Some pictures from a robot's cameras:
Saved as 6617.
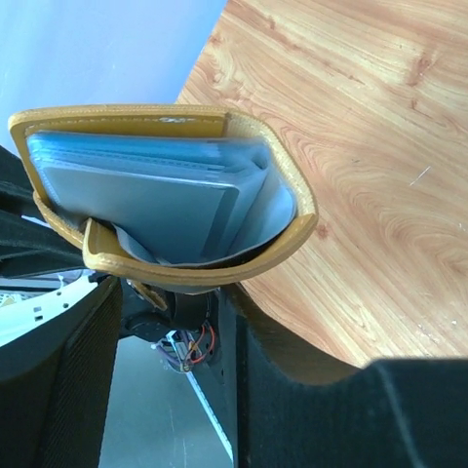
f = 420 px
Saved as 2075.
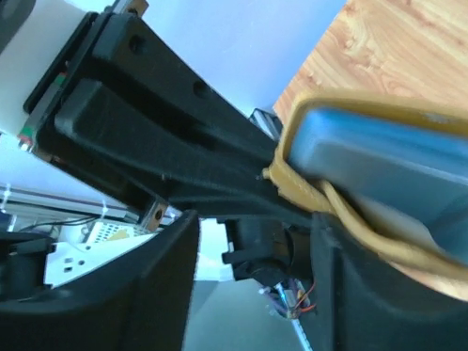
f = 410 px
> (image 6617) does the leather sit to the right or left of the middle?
left
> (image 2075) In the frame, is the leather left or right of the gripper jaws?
right
